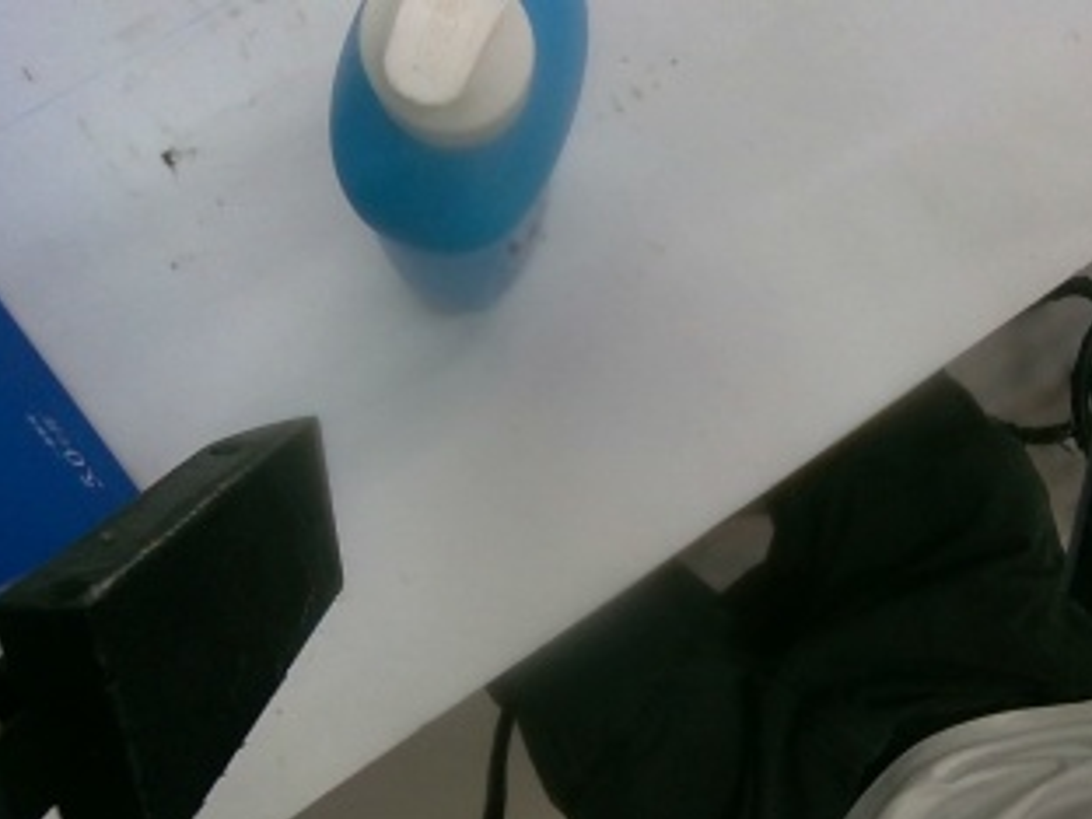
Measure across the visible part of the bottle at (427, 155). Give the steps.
Physical size ≈ 4.9 cm
Opposite edges: (334, 155), (558, 155)
Size in pixels = 558 − 334 = 224 px
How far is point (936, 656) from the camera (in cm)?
47.5
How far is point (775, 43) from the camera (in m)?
0.35
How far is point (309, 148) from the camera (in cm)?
31.4
